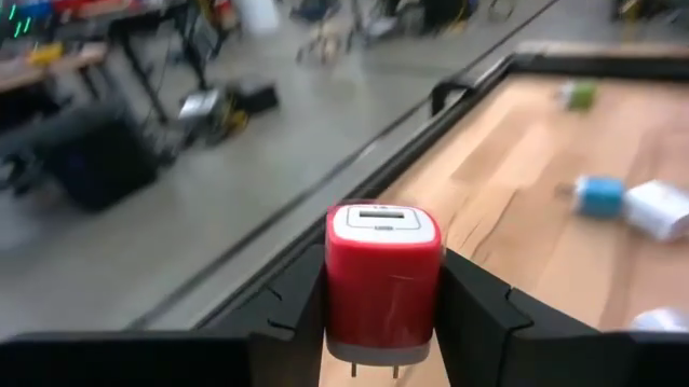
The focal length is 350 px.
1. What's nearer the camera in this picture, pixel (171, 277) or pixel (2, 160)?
pixel (171, 277)
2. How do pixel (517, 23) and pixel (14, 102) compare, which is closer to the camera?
pixel (14, 102)
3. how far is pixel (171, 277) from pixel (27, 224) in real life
~1.5 metres
